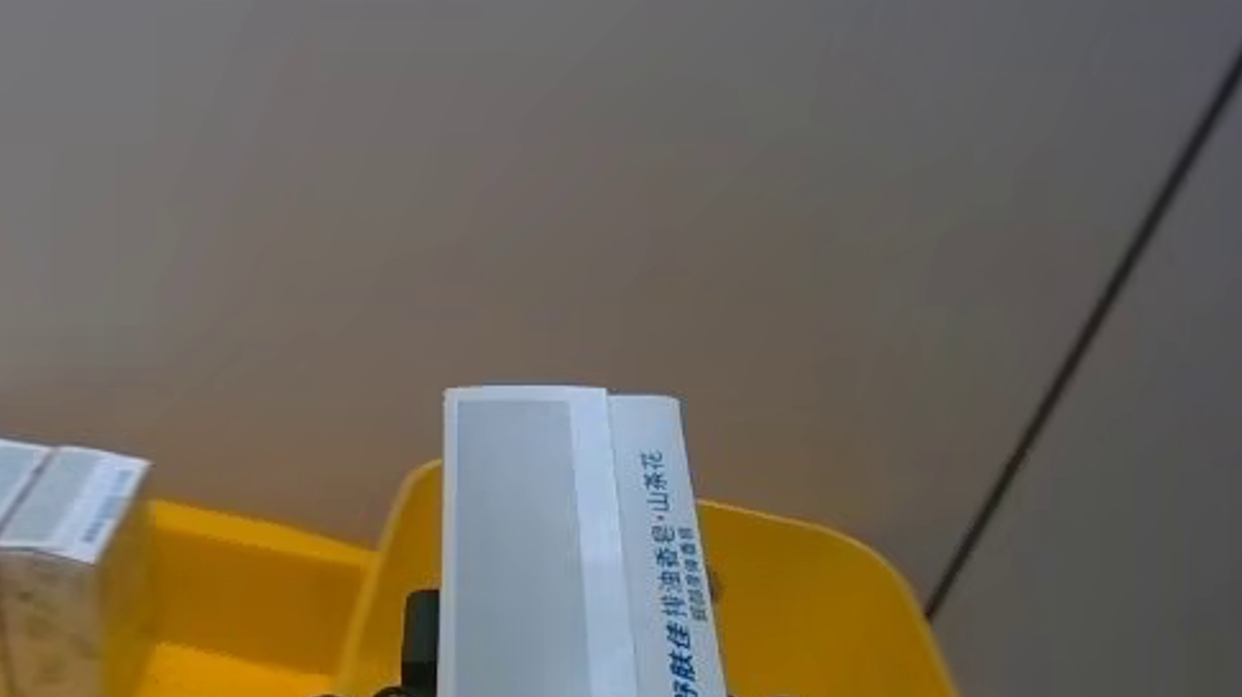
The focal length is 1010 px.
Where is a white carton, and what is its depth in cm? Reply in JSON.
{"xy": [581, 690], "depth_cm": 12.2}
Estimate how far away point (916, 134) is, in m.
0.324
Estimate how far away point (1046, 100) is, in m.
0.313
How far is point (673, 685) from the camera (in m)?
0.124
